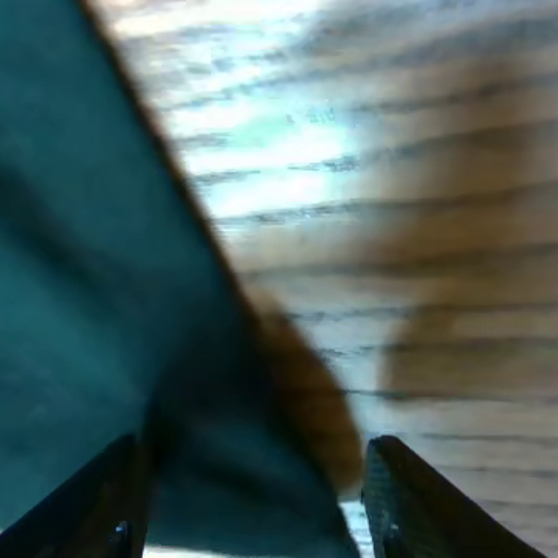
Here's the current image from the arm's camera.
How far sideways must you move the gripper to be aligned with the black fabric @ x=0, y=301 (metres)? 0.06 m to the left
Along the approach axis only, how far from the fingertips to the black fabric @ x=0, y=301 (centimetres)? 3 cm
